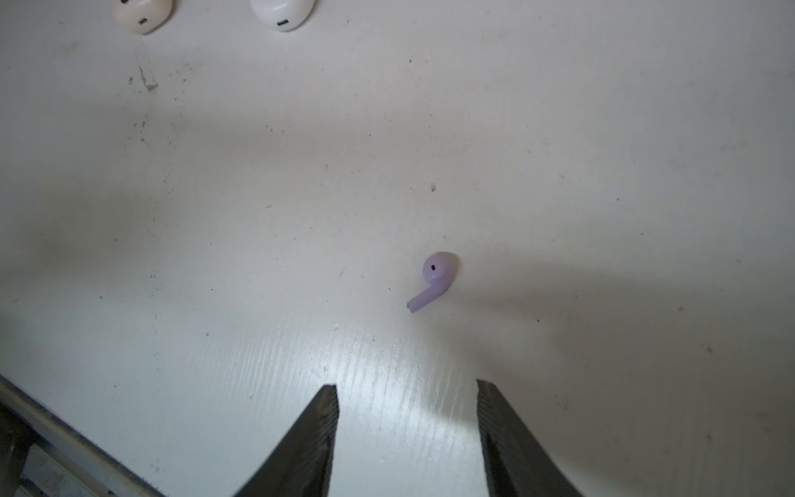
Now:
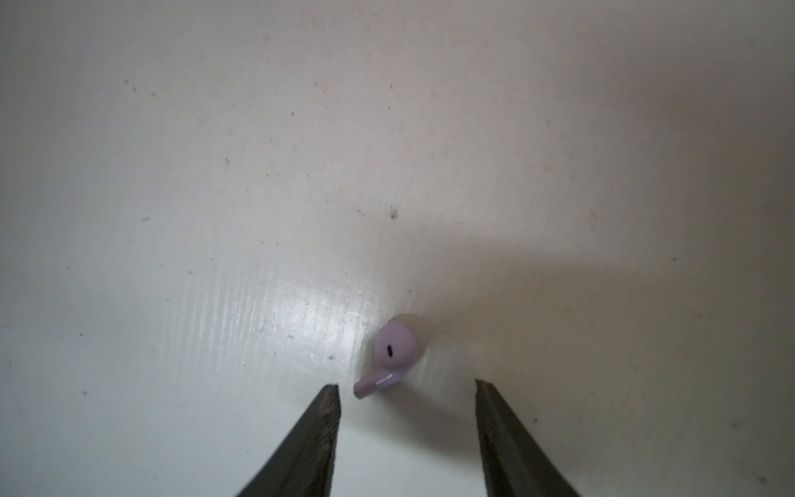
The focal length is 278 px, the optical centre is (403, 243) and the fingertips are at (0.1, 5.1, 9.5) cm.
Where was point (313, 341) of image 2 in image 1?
[378, 276]
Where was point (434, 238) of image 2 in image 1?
[460, 201]
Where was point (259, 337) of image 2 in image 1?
[340, 278]
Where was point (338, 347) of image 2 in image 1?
[395, 279]
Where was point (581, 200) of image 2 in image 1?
[553, 169]
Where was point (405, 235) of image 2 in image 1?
[441, 201]
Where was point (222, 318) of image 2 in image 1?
[315, 267]
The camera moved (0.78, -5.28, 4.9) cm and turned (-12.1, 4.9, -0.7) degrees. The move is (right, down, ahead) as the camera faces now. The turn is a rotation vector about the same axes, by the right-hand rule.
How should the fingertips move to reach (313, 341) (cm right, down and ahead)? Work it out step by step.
Match in image 1: (378, 276)
Lens distortion: small
With the camera's turn undone = (378, 276) rotated by (12.1, -4.9, 0.7) degrees = (354, 217)
Shift in y = 217 - 341 = -124 px
Pixels from centre = 217 - 243 = -26 px
Depth = (focal length * move down - pixels from centre * move ahead) / shift = (278 * (-5.28) - (-26) * 4.9) / (-124) = (-1467.84 - (-127.4)) / (-124) = -1340.44 / (-124) = 10.8 cm
Right of the camera ~ -3.5 cm
Down from the camera ~ 3.6 cm
Offset = (right, down, depth) - fingertips = (-3.5, 3.6, 10.8) - (0.1, 5.1, 9.5) = (-3.6, -1.5, 1.3) cm
Between the fingers? no
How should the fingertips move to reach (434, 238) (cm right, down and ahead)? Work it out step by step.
Match in image 1: (460, 201)
Lens distortion: small
With the camera's turn undone = (460, 201) rotated by (12.1, -4.9, 0.7) degrees = (439, 140)
Shift in y = 140 - 238 = -98 px
Pixels from centre = 140 - 243 = -103 px
Depth = (focal length * move down - pixels from centre * move ahead) / shift = (278 * (-5.28) - (-103) * 4.9) / (-98) = (-1467.84 - (-504.7)) / (-98) = -963.14 / (-98) = 9.8 cm
Right of the camera = (x - centre x) * depth / focal length = (434 - 403) * 9.8 / 278 = 1.1 cm
Down from the camera = (y - centre y) * depth / focal length = (238 - 243) * 9.8 / 278 = -0.2 cm
Offset = (right, down, depth) - fingertips = (1.1, -0.2, 9.8) - (0.1, 5.1, 9.5) = (1.0, -5.3, 0.3) cm
Between the fingers? no
